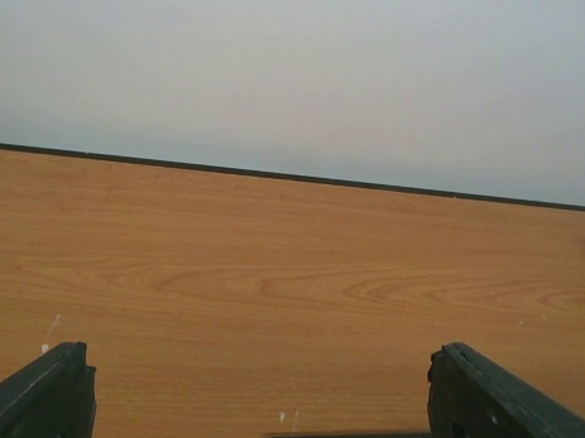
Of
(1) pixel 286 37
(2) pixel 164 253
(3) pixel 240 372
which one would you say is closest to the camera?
(3) pixel 240 372

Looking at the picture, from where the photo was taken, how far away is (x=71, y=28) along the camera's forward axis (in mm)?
545

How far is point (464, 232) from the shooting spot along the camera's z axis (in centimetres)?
67.6

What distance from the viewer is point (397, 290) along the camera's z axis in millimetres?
561

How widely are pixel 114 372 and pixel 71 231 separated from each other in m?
0.180

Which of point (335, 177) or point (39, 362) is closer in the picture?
point (39, 362)

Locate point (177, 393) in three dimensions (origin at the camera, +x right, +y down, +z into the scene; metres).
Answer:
(-0.095, 0.143, 0.405)

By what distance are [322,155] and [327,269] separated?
8.28 inches

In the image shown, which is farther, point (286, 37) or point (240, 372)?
point (286, 37)

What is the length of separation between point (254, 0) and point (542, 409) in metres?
0.565

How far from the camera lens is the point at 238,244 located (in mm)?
559

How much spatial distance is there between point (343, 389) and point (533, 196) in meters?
0.542

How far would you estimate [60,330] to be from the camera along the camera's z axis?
1.383 ft

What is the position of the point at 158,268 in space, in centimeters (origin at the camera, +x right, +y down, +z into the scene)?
(-13.8, 5.0, 50.2)

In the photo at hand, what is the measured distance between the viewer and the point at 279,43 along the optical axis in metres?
0.594

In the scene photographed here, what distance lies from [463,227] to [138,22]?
19.39 inches

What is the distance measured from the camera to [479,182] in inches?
30.95

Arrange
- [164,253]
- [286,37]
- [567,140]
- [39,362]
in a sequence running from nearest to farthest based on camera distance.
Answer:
[39,362]
[164,253]
[286,37]
[567,140]

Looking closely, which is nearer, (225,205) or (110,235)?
(110,235)

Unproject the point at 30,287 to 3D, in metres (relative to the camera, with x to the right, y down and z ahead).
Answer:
(-0.245, 0.064, 0.447)

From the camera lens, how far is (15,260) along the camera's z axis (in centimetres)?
46.5

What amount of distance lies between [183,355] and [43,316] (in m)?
0.130

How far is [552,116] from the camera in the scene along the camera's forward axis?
722 mm
